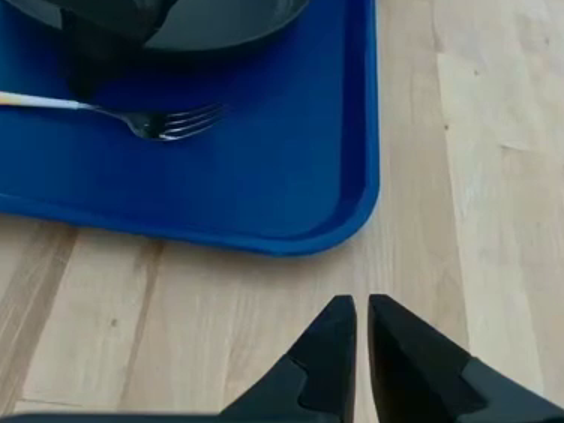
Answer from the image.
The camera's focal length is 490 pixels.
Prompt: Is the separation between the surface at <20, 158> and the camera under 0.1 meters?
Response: No.

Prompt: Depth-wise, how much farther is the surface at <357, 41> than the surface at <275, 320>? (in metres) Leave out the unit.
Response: 0.124

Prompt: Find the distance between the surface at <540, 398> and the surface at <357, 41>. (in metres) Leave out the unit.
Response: 0.369

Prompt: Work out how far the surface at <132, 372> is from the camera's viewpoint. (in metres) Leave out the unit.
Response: 0.238

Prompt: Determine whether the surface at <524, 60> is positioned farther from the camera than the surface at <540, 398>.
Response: Yes.

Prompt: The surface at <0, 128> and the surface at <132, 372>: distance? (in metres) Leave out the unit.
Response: 0.171

